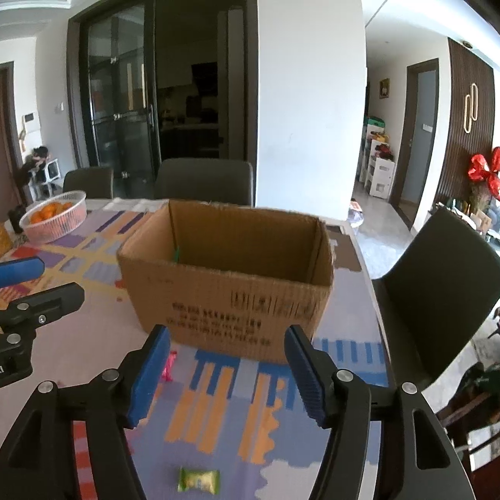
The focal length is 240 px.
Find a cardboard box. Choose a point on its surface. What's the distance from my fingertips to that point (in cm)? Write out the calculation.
Where the fingertips would meet: pixel (229, 330), depth ≈ 12.9 cm
Cardboard box: pixel (227, 276), depth ≈ 21.4 cm
Ahead = object depth − fingertip depth = 21.4 − 12.9 = 8.5 cm
Right of the fingertips ≈ -0.1 cm
Down from the fingertips ≈ -2.6 cm
Straight-line distance = √(ahead² + right² + down²) = √(8.5² + (-0.1)² + (-2.6)²) = 8.9 cm
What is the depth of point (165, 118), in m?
3.17
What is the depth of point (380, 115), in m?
2.77
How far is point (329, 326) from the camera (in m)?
0.34
